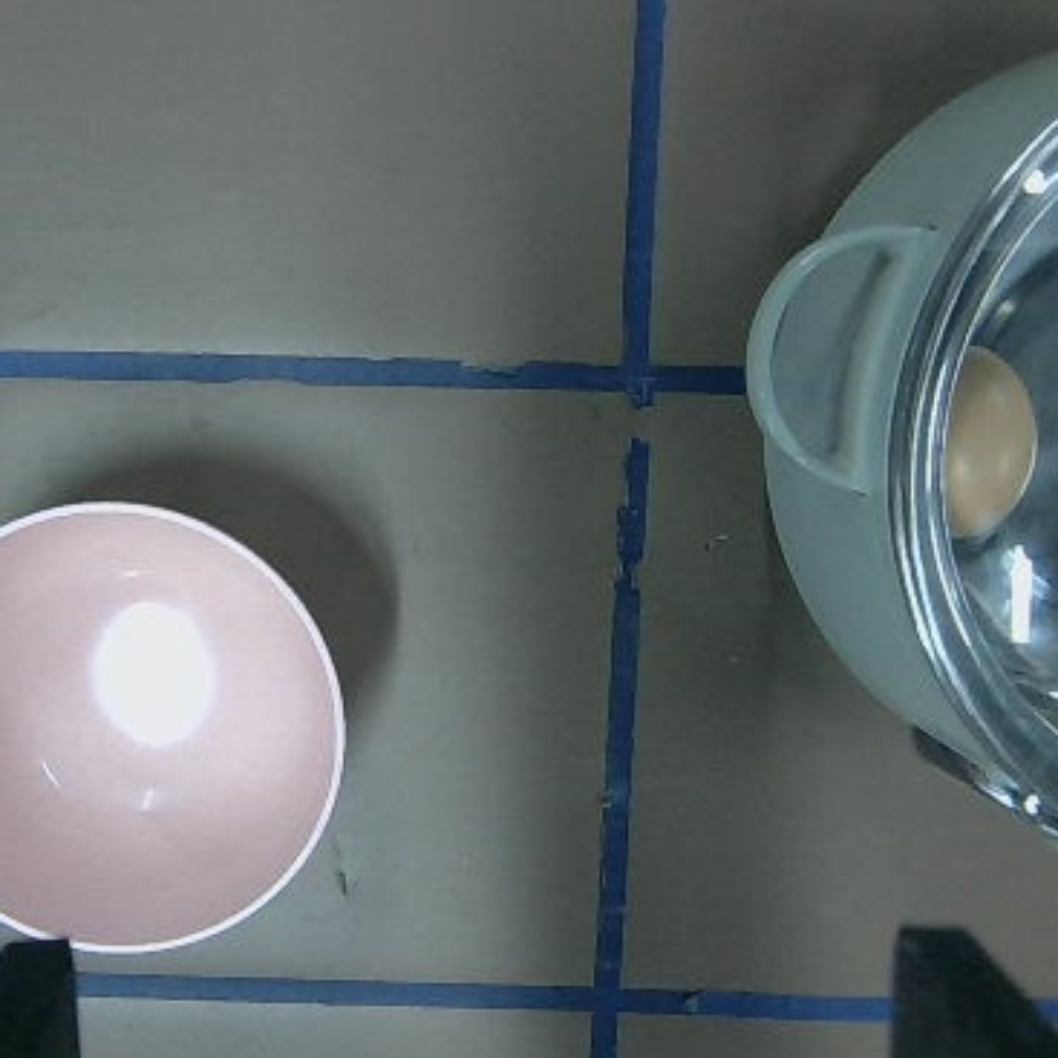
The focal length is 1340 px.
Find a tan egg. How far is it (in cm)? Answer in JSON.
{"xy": [987, 462], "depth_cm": 40.1}
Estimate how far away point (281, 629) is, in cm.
47.4
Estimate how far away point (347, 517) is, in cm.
48.9
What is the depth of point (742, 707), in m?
0.496
